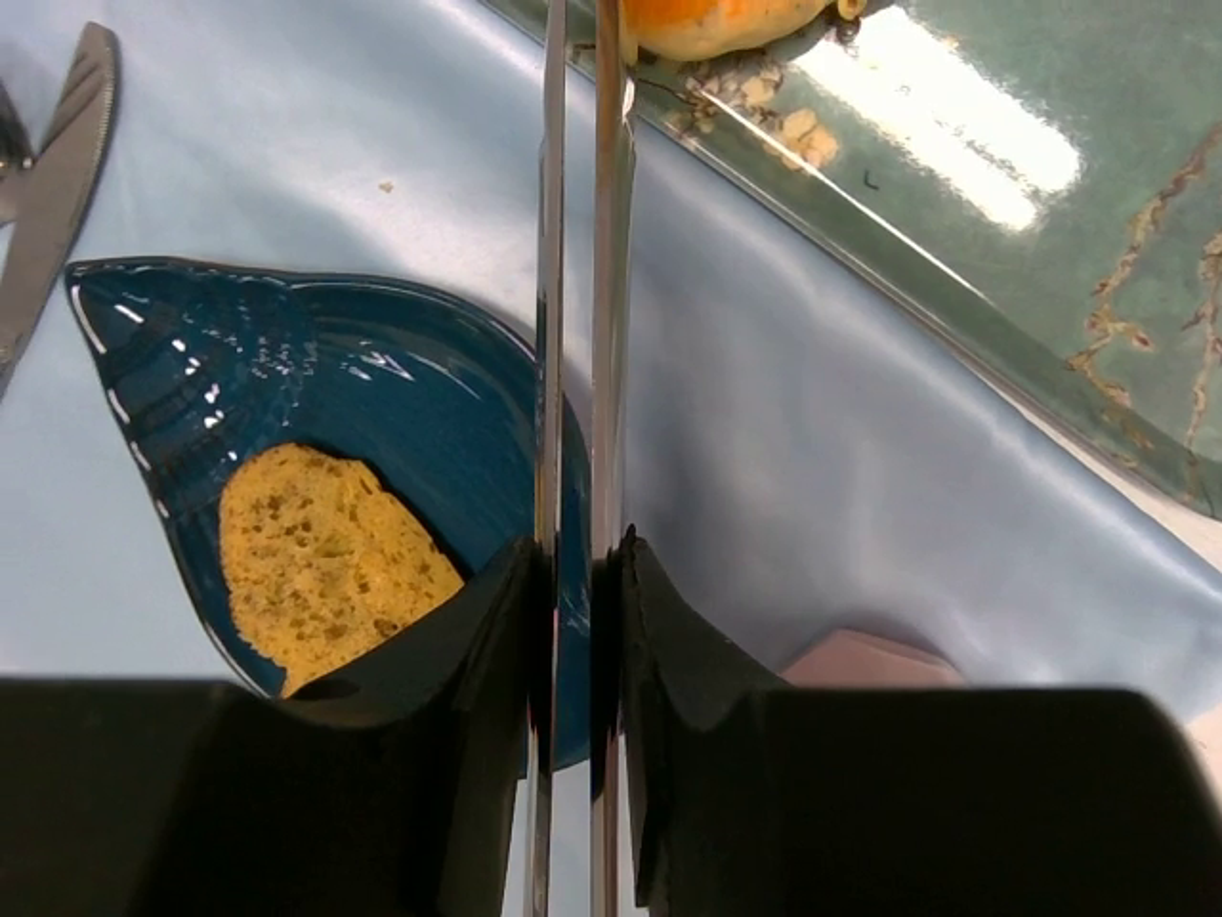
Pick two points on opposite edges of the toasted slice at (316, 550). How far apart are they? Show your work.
True span ≈ 5.8 cm
Edges: (231, 607), (395, 498)
Span in pixels = √((395 − 231)² + (607 − 498)²) = 197 px
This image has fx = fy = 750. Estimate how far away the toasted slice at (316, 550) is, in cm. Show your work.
Depth = focal length × true span / span in pixels = 750 × 5.8 / 197 = 22.1 cm
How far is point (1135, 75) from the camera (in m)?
0.17
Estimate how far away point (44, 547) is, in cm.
30.4
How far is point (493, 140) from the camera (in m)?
0.21
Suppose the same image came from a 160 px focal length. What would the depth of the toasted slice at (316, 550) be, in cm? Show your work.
Depth = focal length × true span / span in pixels = 160 × 5.8 / 197 = 4.7 cm
